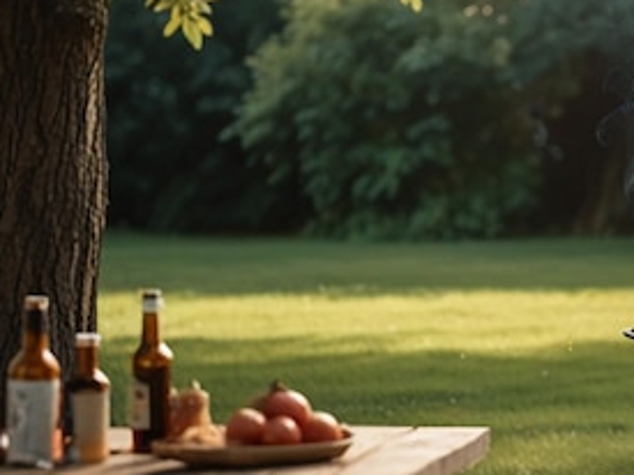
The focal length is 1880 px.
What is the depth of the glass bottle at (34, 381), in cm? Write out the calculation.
Edge pixels: (34, 294), (34, 466)
Real size ≈ 34.1 cm
Size in pixels = 466 − 294 = 172 px
Distance = focal length × real size ÷ size in pixels = 1880 × 34.1 ÷ 172 = 372.7 cm
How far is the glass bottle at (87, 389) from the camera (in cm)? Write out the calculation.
Edge pixels: (87, 331), (87, 464)
Real size ≈ 26.9 cm
Size in pixels = 464 − 331 = 133 px
Distance = focal length × real size ÷ size in pixels = 1880 × 26.9 ÷ 133 = 380.2 cm
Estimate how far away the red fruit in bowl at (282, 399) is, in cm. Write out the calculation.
Edge pixels: (262, 394), (304, 421)
Real size ≈ 10.4 cm
Size in pixels = √((304 − 262)² + (421 − 394)²) = 50 px
Distance = focal length × real size ÷ size in pixels = 1880 × 10.4 ÷ 50 = 391.0 cm
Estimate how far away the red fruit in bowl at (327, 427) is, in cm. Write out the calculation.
Edge pixels: (302, 433), (348, 433)
Real size ≈ 9.5 cm
Size in pixels = 348 − 302 = 46 px
Distance = focal length × real size ÷ size in pixels = 1880 × 9.5 ÷ 46 = 388.3 cm
